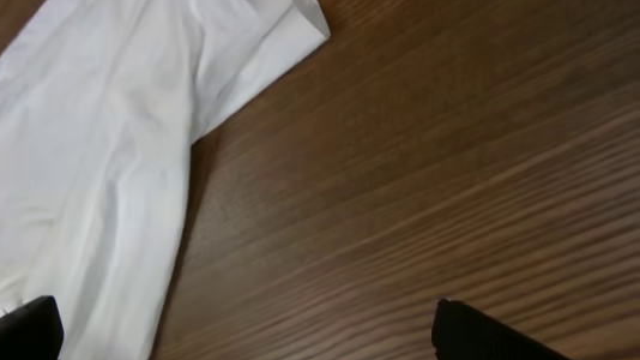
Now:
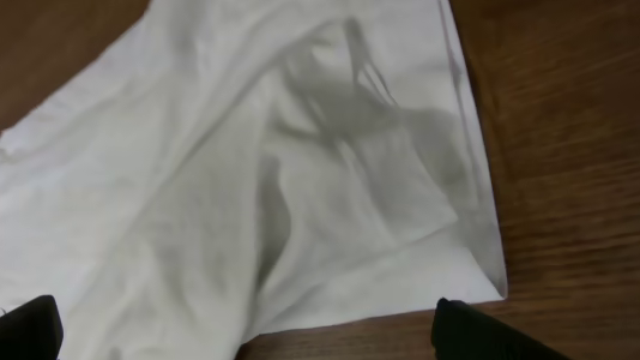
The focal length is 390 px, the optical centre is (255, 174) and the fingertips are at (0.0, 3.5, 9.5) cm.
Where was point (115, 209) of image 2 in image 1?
[89, 93]
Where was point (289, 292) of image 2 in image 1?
[215, 78]
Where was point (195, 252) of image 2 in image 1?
[150, 81]
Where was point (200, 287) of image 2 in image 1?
[159, 100]
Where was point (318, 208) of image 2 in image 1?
[216, 11]
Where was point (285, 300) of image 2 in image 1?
[215, 88]
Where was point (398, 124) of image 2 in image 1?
out of view
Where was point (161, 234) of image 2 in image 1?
[126, 83]
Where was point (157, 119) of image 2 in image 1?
[107, 15]
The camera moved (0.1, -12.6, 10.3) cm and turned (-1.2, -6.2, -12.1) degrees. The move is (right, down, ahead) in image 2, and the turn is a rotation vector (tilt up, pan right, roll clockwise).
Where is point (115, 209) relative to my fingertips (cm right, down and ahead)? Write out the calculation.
In image 1: (89, 93)
Lens distortion: small
Corrected for the turn = (89, 93) rotated by (1.2, 6.2, 12.1) degrees = (156, 60)
Parallax in y = 60 - 209 = -149 px
Pixels from centre = 60 - 174 = -114 px
Depth = (focal length · move down - pixels from centre · move ahead) / parallax = (390 · (-12.6) - (-114) · 10.3) / (-149) = (-4914 - (-1174.2)) / (-149) = -3739.8 / (-149) = 25.1 cm
Right of the camera = (x - centre x) · depth / focal length = (115 - 255) · 25.1 / 390 = -9.0 cm
Down from the camera = (y - centre y) · depth / focal length = (209 - 174) · 25.1 / 390 = 2.3 cm
From the fingertips = (right, down, depth) - fingertips = (-9.0, 2.3, 25.1) - (0.0, 3.5, 9.5) = (-9.0, -1.2, 15.6) cm
Between the fingers? no
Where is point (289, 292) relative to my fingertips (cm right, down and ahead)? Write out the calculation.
In image 1: (215, 78)
Lens distortion: small
Corrected for the turn = (215, 78) rotated by (1.2, 6.2, 12.1) degrees = (279, 68)
Parallax in y = 68 - 292 = -224 px
Pixels from centre = 68 - 174 = -106 px
Depth = (focal length · move down - pixels from centre · move ahead) / parallax = (390 · (-12.6) - (-106) · 10.3) / (-224) = (-4914 - (-1091.8)) / (-224) = -3822.2 / (-224) = 17.1 cm
Right of the camera = (x - centre x) · depth / focal length = (289 - 255) · 17.1 / 390 = 1.5 cm
Down from the camera = (y - centre y) · depth / focal length = (292 - 174) · 17.1 / 390 = 5.2 cm
From the fingertips = (right, down, depth) - fingertips = (1.5, 5.2, 17.1) - (0.0, 3.5, 9.5) = (1.5, 1.7, 7.6) cm
Between the fingers? no
